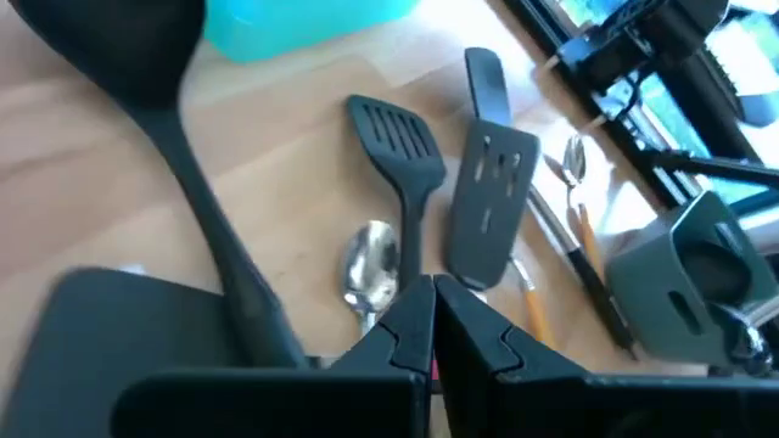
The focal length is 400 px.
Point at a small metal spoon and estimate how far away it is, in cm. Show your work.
Position in the image: (370, 260)
Edge pixels: (343, 278), (397, 278)
Apparent span = 397 - 343 = 54 px
Physical span ≈ 3.9 cm
Distance = focal length * physical span / apparent span = 400 * 3.9 / 54 = 28.9 cm
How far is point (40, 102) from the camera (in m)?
0.217
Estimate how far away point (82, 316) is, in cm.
17.0
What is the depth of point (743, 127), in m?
0.711
